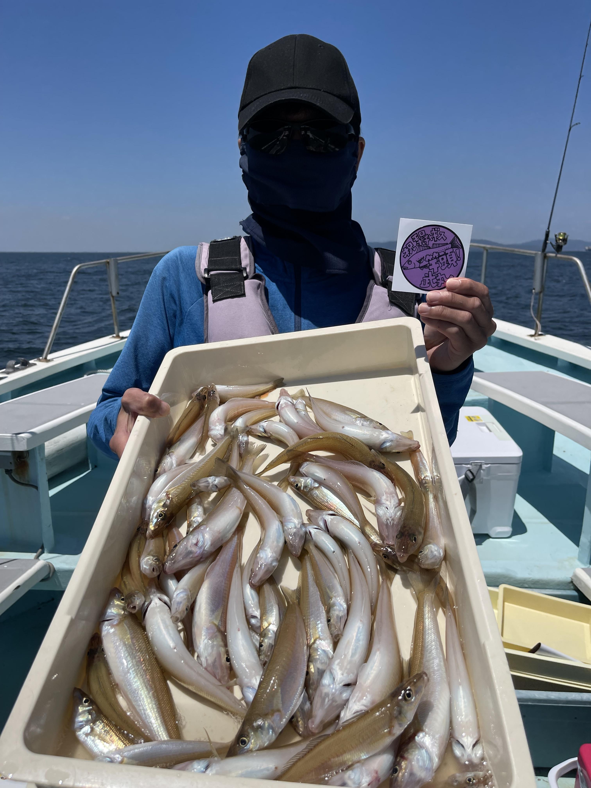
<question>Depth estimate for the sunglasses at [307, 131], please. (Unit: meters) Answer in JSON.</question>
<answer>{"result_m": 0.886}</answer>
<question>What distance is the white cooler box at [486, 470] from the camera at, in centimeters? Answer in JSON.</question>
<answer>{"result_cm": 141.7}</answer>
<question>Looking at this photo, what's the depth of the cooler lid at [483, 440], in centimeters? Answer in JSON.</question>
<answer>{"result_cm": 149.8}</answer>
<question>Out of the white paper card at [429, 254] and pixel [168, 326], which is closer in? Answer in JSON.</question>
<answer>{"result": "white paper card at [429, 254]"}</answer>
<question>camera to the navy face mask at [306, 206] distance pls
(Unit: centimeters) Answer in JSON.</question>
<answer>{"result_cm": 93.1}</answer>
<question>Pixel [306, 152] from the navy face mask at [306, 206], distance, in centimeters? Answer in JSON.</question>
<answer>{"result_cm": 7.9}</answer>
